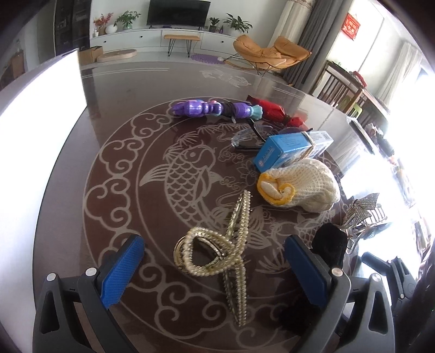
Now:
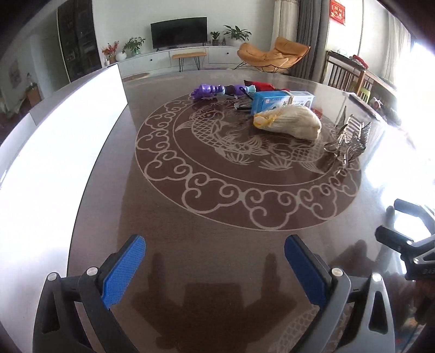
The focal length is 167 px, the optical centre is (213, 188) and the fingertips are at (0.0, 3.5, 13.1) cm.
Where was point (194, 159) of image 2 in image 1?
[169, 258]
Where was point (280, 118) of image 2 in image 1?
[299, 194]
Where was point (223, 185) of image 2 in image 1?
[207, 303]
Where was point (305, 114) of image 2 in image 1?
[328, 189]
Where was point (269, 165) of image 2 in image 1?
[268, 267]
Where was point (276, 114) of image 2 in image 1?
[293, 184]
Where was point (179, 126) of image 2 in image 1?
[147, 175]
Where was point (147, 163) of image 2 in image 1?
[102, 250]
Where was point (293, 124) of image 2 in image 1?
[310, 199]
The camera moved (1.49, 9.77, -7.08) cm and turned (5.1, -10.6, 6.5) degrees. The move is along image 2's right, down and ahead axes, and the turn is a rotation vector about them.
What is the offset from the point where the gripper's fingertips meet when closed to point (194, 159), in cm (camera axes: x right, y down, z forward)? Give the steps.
Match in image 1: (169, 258)
Lens distortion: small
Corrected for the turn = (169, 258) rotated by (-5.1, 10.6, -6.5) degrees = (209, 277)
Shift in y = 277 - 159 = 118 px
Pixels from centre = 277 - 188 = 89 px
Depth = (focal length · move down - pixels from centre · move ahead) / shift = (167 · 9.77 - 89 · (-7.08)) / 118 = (1631.59 - (-630.12)) / 118 = 2261.71 / 118 = 19.2 cm
Right of the camera = (x - centre x) · depth / focal length = (194 - 213) · 19.2 / 167 = -2.2 cm
Down from the camera = (y - centre y) · depth / focal length = (159 - 188) · 19.2 / 167 = -3.3 cm
From the fingertips = (right, down, depth) - fingertips = (-2.2, -3.3, 19.2) - (0.0, 3.5, 13.1) = (-2.2, -6.8, 6.1) cm
Is that point where the fingertips would close? no
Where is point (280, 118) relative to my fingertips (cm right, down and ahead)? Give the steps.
Match in image 1: (299, 194)
Lens distortion: too large to triangulate
Estimated depth ≈ 19.0 cm
Right of the camera ≈ 8.6 cm
Down from the camera ≈ -9.1 cm
From the fingertips = (right, down, depth) - fingertips = (8.6, -9.1, 19.0) - (0.0, 3.5, 13.1) = (8.6, -12.6, 5.9) cm
Is that point where the fingertips would close? no
